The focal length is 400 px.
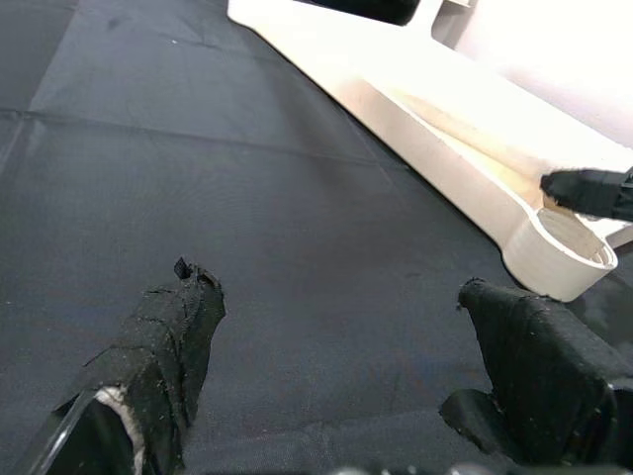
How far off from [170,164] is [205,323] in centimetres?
17.4

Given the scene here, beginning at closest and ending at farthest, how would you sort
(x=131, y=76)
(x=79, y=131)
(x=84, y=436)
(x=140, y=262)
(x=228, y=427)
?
(x=84, y=436) < (x=228, y=427) < (x=140, y=262) < (x=79, y=131) < (x=131, y=76)

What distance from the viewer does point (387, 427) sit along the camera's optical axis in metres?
0.153

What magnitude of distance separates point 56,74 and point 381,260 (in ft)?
0.824

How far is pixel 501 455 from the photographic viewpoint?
0.074 meters

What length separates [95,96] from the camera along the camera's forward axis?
268 millimetres

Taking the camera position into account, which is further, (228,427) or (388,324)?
(388,324)

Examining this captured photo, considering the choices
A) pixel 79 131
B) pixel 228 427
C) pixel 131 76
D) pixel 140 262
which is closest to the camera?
pixel 228 427

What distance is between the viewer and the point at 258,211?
23.1cm

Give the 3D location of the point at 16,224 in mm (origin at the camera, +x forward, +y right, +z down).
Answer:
(170, -130, -5)

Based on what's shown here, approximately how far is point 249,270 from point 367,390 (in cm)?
7.6

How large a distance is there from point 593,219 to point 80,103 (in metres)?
0.334

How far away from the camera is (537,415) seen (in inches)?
2.87

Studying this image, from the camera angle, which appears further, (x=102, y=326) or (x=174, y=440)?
(x=102, y=326)

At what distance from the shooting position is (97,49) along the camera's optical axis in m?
0.321

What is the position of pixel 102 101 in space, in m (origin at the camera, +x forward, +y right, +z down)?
(0.265, -0.145, -0.089)

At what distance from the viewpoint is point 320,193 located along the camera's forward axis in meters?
0.266

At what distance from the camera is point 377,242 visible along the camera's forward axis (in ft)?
0.799

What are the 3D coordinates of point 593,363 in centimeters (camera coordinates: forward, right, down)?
(6.4, 4.4, 2.0)

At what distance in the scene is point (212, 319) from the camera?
9.3 cm

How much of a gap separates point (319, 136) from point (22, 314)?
0.798 feet

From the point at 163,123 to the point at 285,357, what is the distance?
18.8cm

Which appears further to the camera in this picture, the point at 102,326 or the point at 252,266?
the point at 252,266
